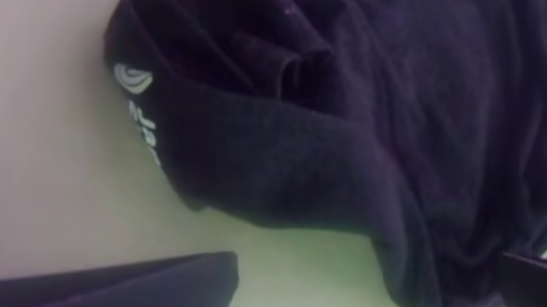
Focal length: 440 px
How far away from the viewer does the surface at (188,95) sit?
Approximately 13.1 cm.
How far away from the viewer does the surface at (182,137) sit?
Approximately 13.4 cm.
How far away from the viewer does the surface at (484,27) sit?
Approximately 20.6 cm.
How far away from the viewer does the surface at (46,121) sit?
Approximately 14.8 cm.
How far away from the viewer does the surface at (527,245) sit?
Approximately 16.7 cm.
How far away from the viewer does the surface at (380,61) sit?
Approximately 17.7 cm.
